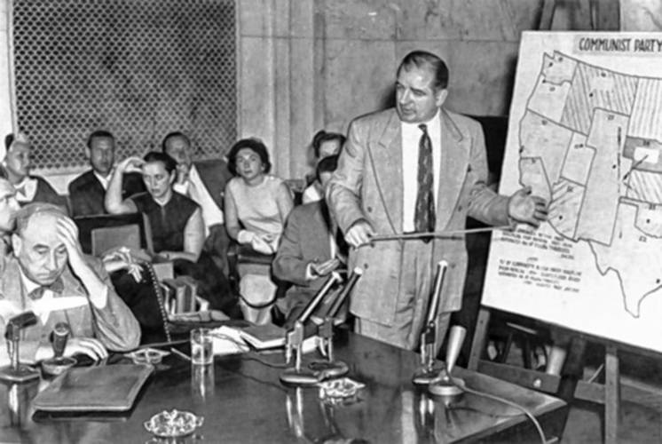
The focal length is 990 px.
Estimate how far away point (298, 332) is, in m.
3.105
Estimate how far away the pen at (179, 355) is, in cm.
331.4
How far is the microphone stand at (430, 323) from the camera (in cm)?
310.2
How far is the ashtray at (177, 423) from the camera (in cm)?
262.7
